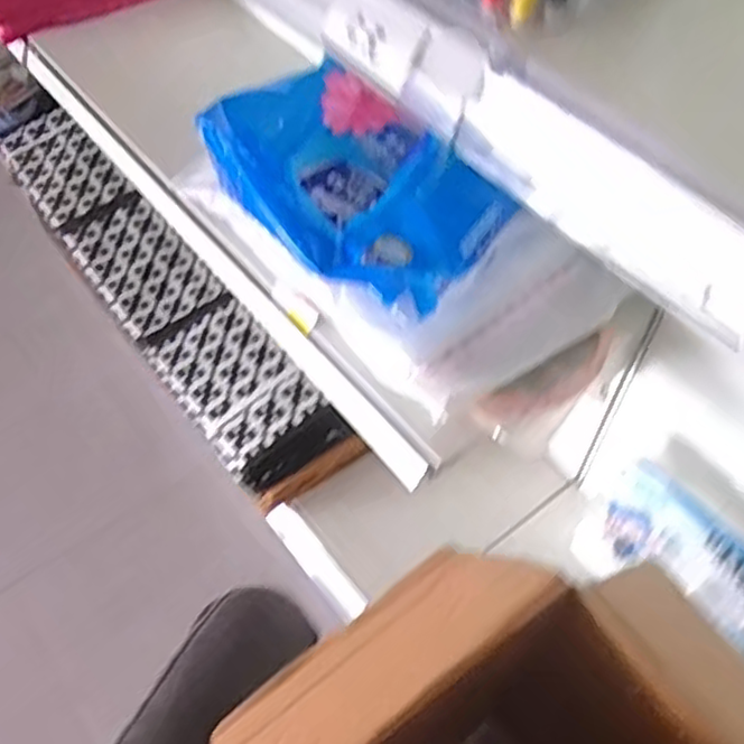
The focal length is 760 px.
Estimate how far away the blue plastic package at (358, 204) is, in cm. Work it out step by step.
Edges: (229, 95), (458, 277)
Physical size ≈ 28.9 cm
Apparent size = √((458 − 229)² + (277 − 95)²) = 293 px
Depth = focal length × physical size ÷ apparent size = 760 × 28.9 ÷ 293 = 75.0 cm
